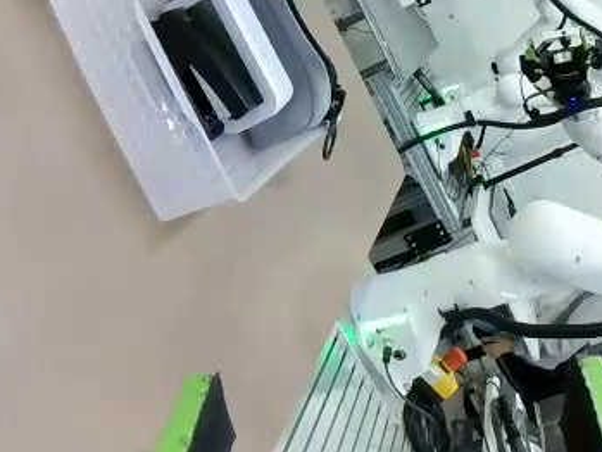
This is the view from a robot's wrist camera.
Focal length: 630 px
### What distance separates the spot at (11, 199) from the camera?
34.2 cm

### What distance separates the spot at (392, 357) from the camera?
98.6 cm

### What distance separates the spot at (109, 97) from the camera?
43.2 cm

